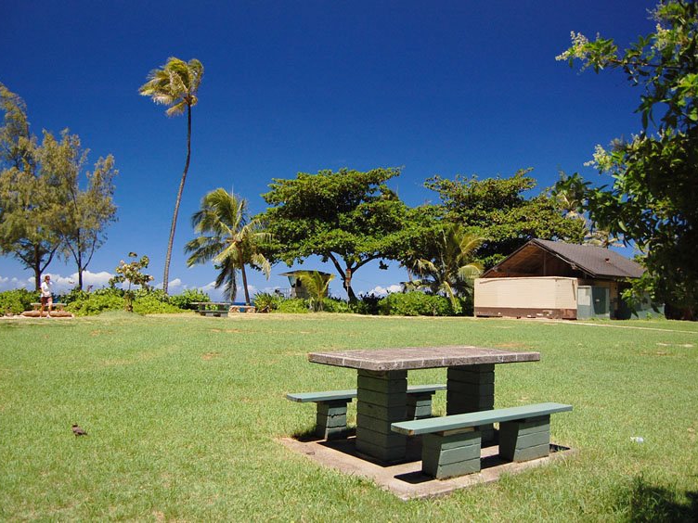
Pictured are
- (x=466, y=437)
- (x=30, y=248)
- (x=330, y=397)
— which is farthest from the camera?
(x=30, y=248)

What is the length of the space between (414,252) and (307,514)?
3383 centimetres

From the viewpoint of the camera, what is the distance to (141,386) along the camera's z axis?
8242 millimetres

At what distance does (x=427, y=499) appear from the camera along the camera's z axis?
408cm

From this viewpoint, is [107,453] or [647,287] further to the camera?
[107,453]

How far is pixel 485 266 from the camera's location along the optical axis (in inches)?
1658

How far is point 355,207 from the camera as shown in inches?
1545

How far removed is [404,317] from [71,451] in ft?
88.0

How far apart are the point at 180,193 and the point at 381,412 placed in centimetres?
3107

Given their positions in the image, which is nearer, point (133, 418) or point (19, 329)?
point (133, 418)

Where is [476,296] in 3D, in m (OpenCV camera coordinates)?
(8.03, 2.19, 35.23)

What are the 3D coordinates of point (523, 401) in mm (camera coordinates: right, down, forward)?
(2414, 1936, 7761)

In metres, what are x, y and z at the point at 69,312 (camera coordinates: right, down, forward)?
(-11.88, 2.19, 23.98)

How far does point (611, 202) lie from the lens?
10.1 feet

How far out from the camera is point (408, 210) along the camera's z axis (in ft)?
127

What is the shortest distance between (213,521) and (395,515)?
1196 mm

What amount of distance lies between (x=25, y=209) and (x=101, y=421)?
30.5m

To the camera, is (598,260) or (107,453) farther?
(598,260)

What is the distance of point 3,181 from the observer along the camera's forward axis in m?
31.3

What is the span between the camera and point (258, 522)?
3.62 metres

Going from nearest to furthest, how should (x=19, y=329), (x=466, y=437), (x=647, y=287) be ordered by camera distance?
1. (x=647, y=287)
2. (x=466, y=437)
3. (x=19, y=329)

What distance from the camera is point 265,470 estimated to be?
4.66 m

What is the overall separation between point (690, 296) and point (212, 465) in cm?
379
